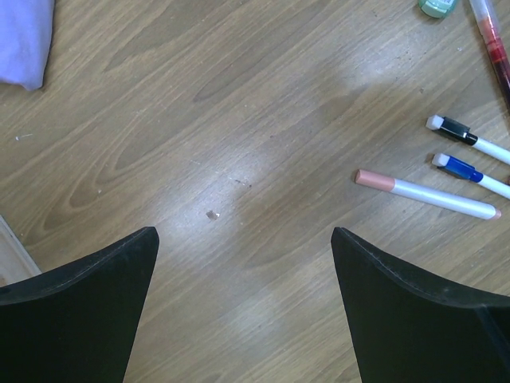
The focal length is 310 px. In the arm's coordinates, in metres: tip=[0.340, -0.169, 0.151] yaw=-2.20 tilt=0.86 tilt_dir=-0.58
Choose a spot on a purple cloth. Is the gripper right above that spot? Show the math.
Purple cloth: at (25, 19)
Going straight down, the gripper lands at: (259, 214)
Gap right in the image ≈ -0.193 m
Gap up in the image ≈ 0.165 m
Image right, in the arm's axes = (cos(yaw), sin(yaw)) = (cos(-2.20), sin(-2.20)) = (-0.589, -0.808)
Image up, in the arm's axes = (-sin(yaw), cos(yaw)) = (0.808, -0.589)
Move = gap right × image right + gap up × image up = -0.193 × (-0.589, -0.808) + 0.165 × (0.808, -0.589) = (0.247, 0.059) m
Target = tip + move = (0.340, -0.169) + (0.247, 0.059) = (0.587, -0.110) m
Length of the move = √(0.247² + 0.059²) = 0.254 m
Lined up (within 0.02 m)? 0.254 ≥ 0.02, so no
